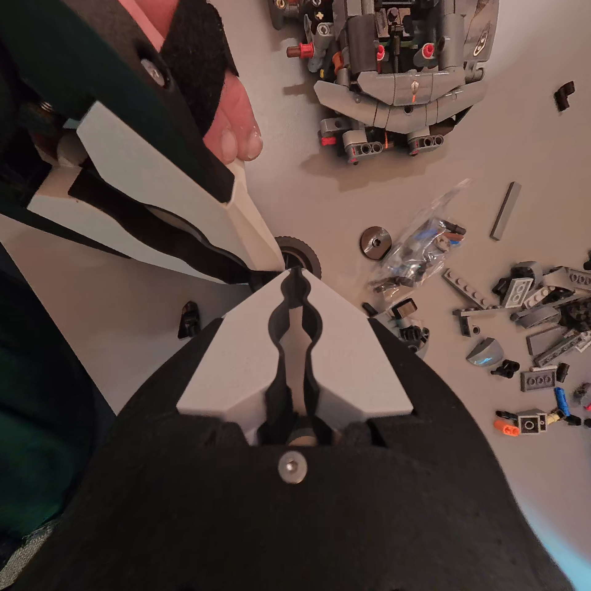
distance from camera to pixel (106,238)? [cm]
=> Estimated at 10.8 centimeters.
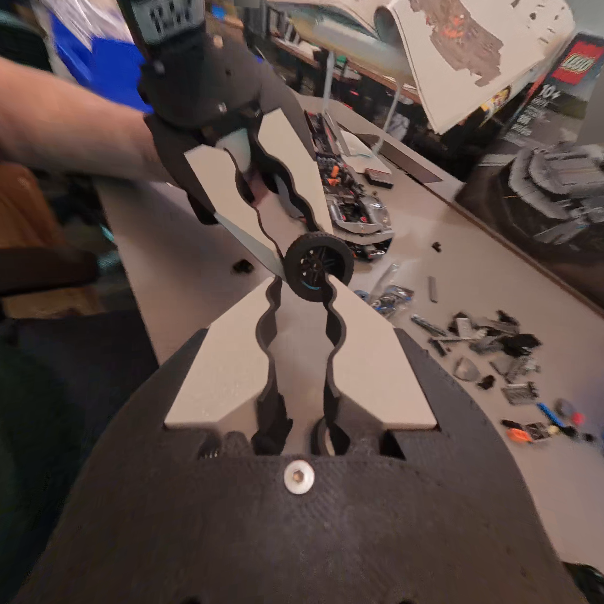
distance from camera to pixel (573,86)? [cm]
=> Estimated at 37.9 centimeters.
